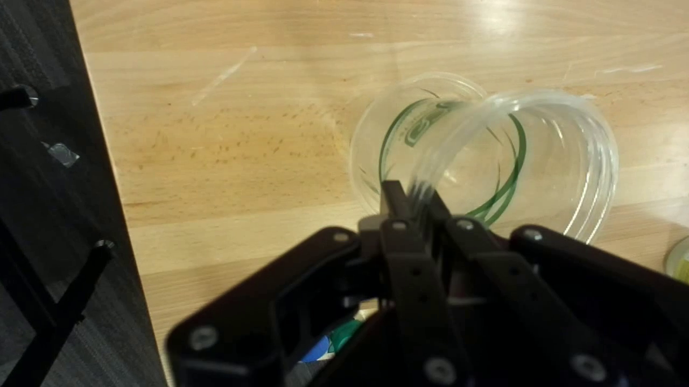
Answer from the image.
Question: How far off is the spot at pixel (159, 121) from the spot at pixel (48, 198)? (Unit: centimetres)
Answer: It comes to 101.3 centimetres.

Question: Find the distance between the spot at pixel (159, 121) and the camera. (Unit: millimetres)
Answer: That's 270 millimetres.

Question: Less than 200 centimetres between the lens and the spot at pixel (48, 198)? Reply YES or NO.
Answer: YES

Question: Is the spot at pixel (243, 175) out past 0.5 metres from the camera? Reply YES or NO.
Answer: NO

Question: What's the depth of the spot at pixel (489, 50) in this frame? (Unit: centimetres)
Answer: About 30.8 centimetres.

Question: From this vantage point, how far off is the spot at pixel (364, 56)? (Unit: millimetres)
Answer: The camera is 287 millimetres from the spot at pixel (364, 56).

